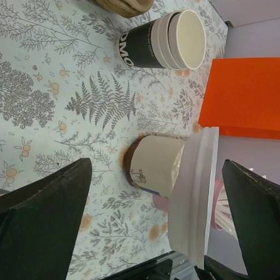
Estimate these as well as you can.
Question: am i left of the lid at (193, 196)
Answer: yes

Question: Tell me the sideways offset of the cream tub at (155, 162) relative to the end effector. Reply in plain English.
Answer: 0.3 inches left to line up with the cream tub at (155, 162).

Question: find the forward offset of the cream tub at (155, 162) from the fingertips along the approach axis
Tell me briefly.
Answer: 6.4 inches more.

Question: Tell me the distance between the camera and the lid at (193, 196). Tell me briefly.
Answer: Close to 5.7 inches.

